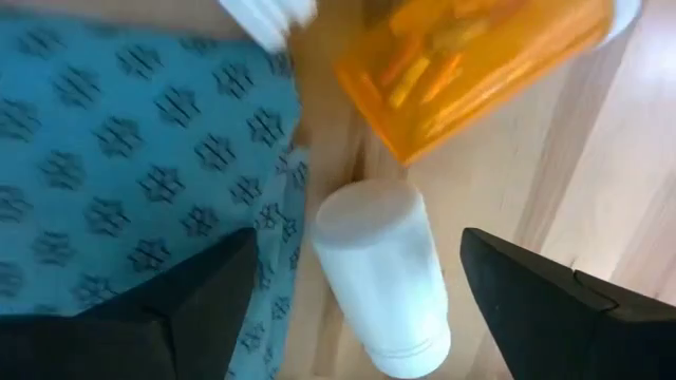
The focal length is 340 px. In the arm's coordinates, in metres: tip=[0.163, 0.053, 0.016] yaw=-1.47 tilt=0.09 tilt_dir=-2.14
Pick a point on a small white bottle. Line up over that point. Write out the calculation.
Small white bottle: pixel (385, 280)
Spot straight below the gripper: (369, 248)
Offset right in the picture ≈ 0.004 m
Offset up in the picture ≈ -0.004 m
Picture right, in the arm's axes = (cos(yaw), sin(yaw)) = (cos(-1.47), sin(-1.47)) = (0.101, -0.995)
Picture up, in the arm's axes = (-sin(yaw), cos(yaw)) = (0.995, 0.101)
Move = offset right · picture right + offset up · picture up = 0.004 · (0.101, -0.995) + (-0.004) · (0.995, 0.101) = (-0.004, -0.004) m
Goal = tip + move = (0.163, 0.053) + (-0.004, -0.004) = (0.159, 0.049) m
Distance to move = √((-0.004)² + (-0.004)²) = 0.006 m
Lined up before moving (within 0.02 m)? 0.006 < 0.02, so yes
